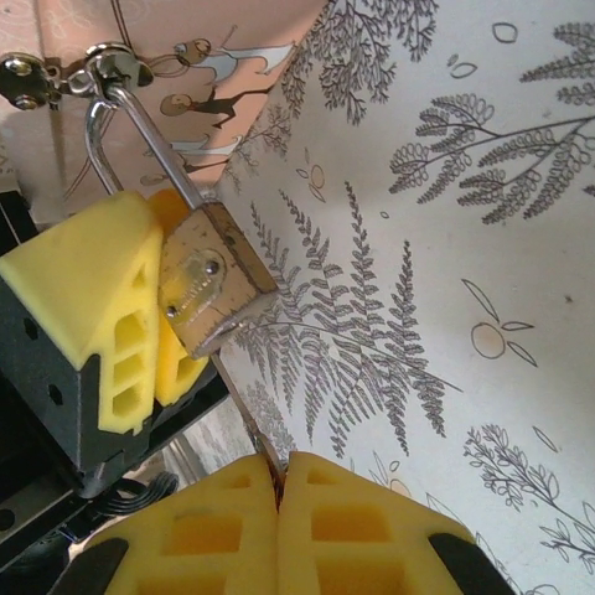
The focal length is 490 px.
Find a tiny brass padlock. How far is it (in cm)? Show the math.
Pixel: (216, 284)
Edge pixels: (174, 232), (238, 327)
Size in the image = √((238 − 174)² + (327 − 232)²) = 115 px
Physical size ≈ 2.6 cm
Depth = focal length × physical size ÷ size in the image = 490 × 2.6 ÷ 115 = 11.1 cm
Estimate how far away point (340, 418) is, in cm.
17.1
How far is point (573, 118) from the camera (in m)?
0.07
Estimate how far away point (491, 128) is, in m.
0.09
